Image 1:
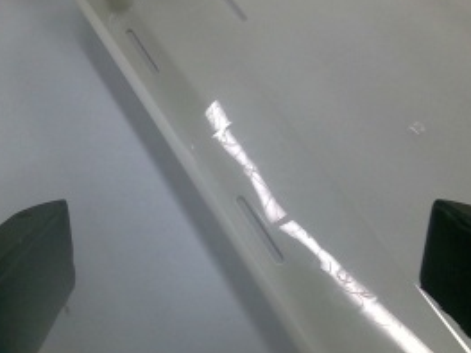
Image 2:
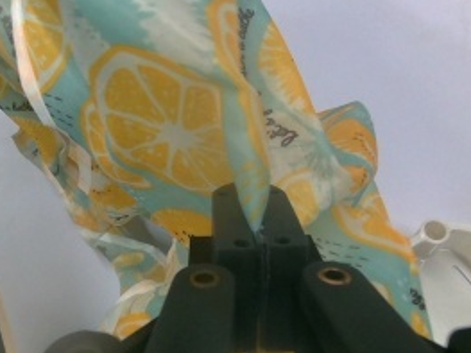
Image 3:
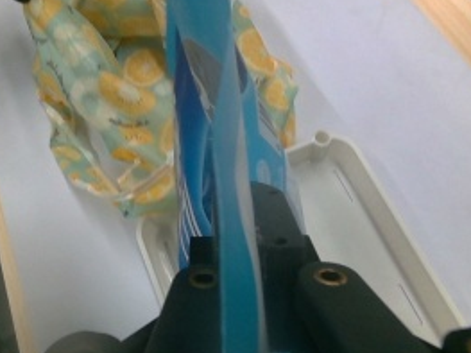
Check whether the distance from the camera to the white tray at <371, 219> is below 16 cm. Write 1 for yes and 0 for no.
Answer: 0
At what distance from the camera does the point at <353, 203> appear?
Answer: About 36.7 cm
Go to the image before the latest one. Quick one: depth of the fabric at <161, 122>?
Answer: About 10.5 cm
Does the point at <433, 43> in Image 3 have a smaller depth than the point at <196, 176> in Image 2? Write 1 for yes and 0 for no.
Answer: 0
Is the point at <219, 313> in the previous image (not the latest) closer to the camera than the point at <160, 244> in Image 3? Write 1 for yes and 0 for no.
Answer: 1
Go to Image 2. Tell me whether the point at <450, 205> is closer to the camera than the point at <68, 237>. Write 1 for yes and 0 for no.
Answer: 1
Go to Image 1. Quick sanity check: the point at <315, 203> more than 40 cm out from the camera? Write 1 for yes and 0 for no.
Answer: 0
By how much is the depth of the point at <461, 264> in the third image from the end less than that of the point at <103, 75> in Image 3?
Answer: 23.3 cm
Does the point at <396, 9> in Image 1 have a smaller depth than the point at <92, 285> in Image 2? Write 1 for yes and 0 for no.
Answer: 1
